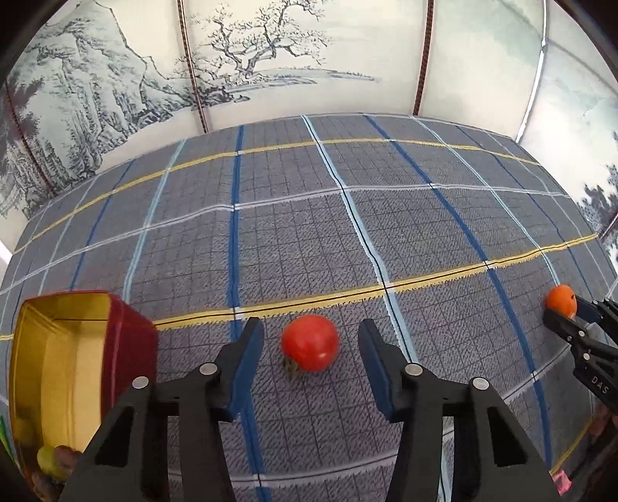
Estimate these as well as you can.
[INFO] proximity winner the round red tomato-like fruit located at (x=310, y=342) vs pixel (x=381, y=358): pixel (x=381, y=358)
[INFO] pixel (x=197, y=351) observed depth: 0.134 m
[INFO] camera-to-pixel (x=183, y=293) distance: 0.159 m
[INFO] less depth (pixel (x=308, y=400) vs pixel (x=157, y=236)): pixel (x=308, y=400)
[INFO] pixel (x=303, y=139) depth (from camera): 0.289 m
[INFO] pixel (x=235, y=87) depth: 0.367 m
